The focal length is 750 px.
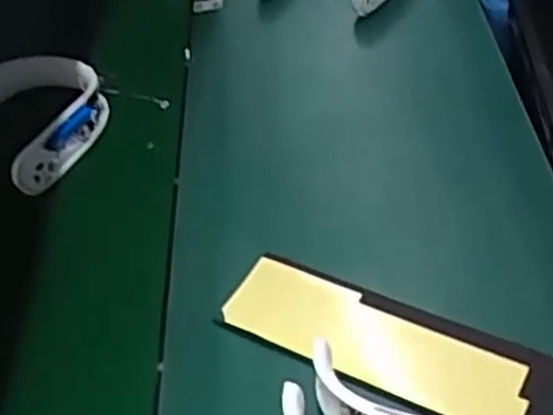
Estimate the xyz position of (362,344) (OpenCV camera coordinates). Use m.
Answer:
(0.074, 0.118, 0.642)

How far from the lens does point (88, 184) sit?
39.22 inches

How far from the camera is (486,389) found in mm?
593

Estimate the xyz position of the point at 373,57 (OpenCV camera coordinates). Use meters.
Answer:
(0.146, -0.227, 1.126)

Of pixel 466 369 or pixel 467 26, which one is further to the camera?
pixel 467 26

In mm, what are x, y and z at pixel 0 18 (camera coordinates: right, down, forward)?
(-571, -395, 1646)

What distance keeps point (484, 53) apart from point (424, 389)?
823 mm

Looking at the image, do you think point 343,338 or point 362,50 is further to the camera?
point 362,50

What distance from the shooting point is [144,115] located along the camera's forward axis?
983 millimetres

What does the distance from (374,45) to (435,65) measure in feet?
0.523

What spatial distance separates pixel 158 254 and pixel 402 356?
1.773 feet

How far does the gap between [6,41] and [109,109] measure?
0.861 metres

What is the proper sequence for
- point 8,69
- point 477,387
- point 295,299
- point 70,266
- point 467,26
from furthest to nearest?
point 467,26
point 70,266
point 8,69
point 295,299
point 477,387

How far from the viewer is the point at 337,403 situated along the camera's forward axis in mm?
564

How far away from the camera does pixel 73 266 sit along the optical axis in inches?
42.93

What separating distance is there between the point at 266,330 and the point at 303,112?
22.03 inches

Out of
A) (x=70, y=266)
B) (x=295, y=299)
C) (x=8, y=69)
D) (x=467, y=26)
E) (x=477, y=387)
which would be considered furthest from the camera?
(x=467, y=26)

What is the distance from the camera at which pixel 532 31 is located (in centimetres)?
103.5

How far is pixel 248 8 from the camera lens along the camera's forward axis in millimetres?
1104

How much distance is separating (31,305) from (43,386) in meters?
0.138

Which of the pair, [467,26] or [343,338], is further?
[467,26]

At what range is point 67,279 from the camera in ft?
3.614

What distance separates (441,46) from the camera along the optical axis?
1207 millimetres
